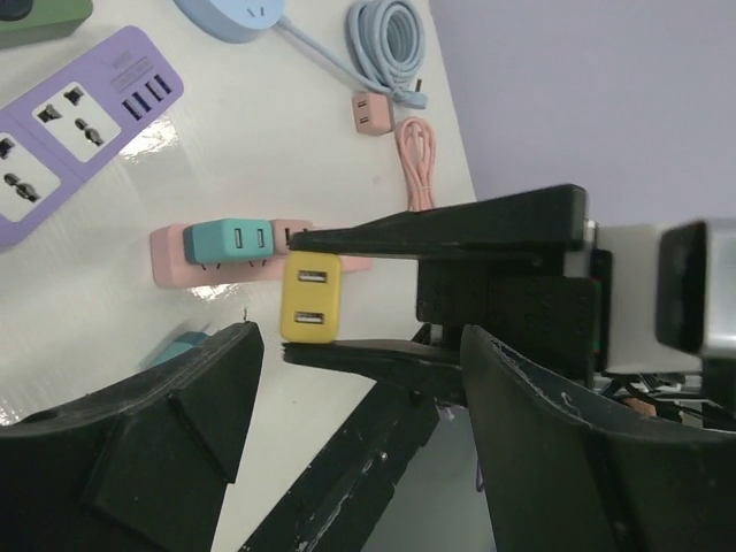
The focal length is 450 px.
In a 1x2 grid whose cells are indexed by decreasing x, which cell contains the pink power strip, column 0 or column 1?
(A) column 1
(B) column 0
Answer:
A
In this frame rotated by 180 degrees, is the small pink plug at (x=370, y=113) to the right or left of the pink power strip?
(A) left
(B) right
Answer:
A
If x-coordinates increased from the right edge toward the left edge, would the small pink plug at (x=370, y=113) have a lower x-coordinate than the teal plug at (x=231, y=244)?
(A) no
(B) yes
Answer:
B
If the gripper is at the image centre, which way, right or left, must it move in the image to get away from the teal plug at (x=231, y=244)?
(A) left
(B) right
Answer:
B
Ranking the objects by how close they appear to the image's bottom edge, closest first, does the pink power strip rank above the small pink plug at (x=370, y=113)?
(A) no
(B) yes
Answer:
B
